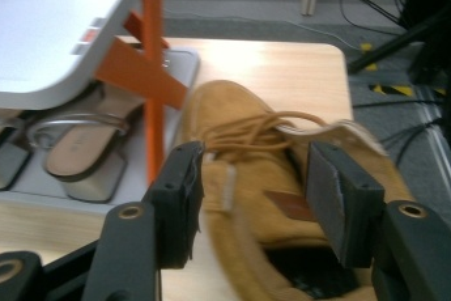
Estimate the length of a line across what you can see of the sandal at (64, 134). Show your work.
Real span ≈ 7.6 cm
Opposite edges: (34, 125), (115, 149)
Apparent span = √((115 − 34)² + (149 − 125)²) = 84 px
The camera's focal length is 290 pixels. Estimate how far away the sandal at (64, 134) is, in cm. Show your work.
Depth = focal length × real span / apparent span = 290 × 7.6 / 84 = 26.2 cm
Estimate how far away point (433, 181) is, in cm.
98.6
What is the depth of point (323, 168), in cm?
8.8
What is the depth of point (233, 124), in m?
0.264
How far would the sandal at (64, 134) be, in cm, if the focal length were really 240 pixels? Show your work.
Depth = focal length × real span / apparent span = 240 × 7.6 / 84 = 21.7 cm
